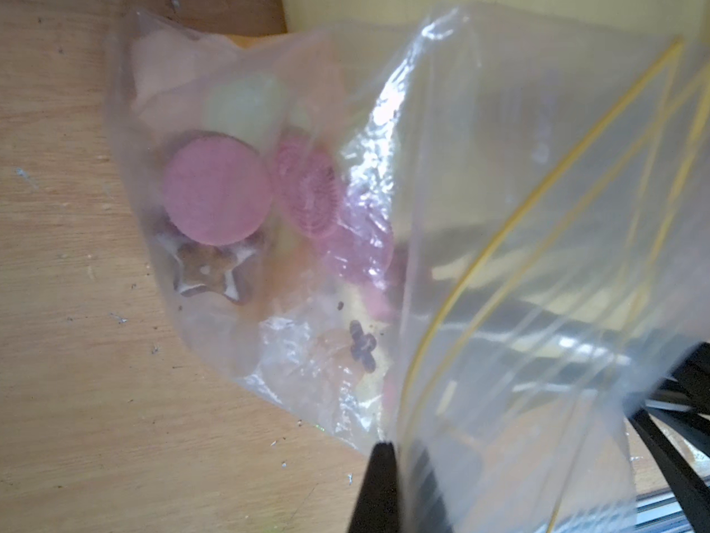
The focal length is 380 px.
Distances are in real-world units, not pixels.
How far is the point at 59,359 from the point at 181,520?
13.5 centimetres

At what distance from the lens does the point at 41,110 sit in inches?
6.18

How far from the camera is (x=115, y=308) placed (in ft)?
0.647

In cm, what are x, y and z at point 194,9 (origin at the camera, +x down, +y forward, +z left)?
(-9.4, 14.9, 6.1)

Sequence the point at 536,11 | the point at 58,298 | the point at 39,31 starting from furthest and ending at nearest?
the point at 58,298, the point at 536,11, the point at 39,31

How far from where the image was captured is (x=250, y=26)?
0.154 meters

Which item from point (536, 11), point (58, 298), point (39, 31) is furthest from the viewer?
point (58, 298)

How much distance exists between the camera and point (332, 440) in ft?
0.869

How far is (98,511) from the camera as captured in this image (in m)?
0.251

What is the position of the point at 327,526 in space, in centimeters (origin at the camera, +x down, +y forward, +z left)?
(18.7, 30.4, 2.0)

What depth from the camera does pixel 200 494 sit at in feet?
0.860

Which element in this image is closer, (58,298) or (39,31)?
(39,31)

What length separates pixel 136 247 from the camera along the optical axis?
0.186 meters

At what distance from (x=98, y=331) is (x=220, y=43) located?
0.143 meters

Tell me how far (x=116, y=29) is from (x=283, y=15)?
2.46 inches

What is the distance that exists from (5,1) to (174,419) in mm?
193

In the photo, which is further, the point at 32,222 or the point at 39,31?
the point at 32,222

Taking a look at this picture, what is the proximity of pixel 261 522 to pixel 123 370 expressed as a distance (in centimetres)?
15.1

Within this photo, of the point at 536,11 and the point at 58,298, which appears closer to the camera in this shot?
the point at 536,11

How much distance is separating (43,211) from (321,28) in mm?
139

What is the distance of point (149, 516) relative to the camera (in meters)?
0.261

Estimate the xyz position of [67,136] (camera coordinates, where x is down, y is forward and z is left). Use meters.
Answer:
(-0.050, 0.162, 0.115)

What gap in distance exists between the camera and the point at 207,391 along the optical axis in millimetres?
228
